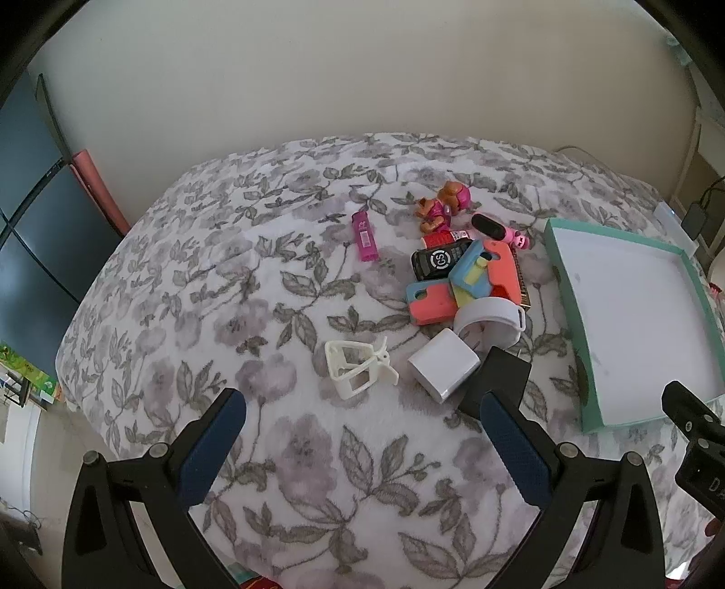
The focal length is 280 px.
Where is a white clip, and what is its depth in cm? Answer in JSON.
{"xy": [374, 360], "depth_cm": 23.4}
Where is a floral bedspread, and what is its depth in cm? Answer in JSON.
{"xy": [232, 281], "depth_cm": 32.3}
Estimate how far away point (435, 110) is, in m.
0.448
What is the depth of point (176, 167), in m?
0.730
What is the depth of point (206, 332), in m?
0.287
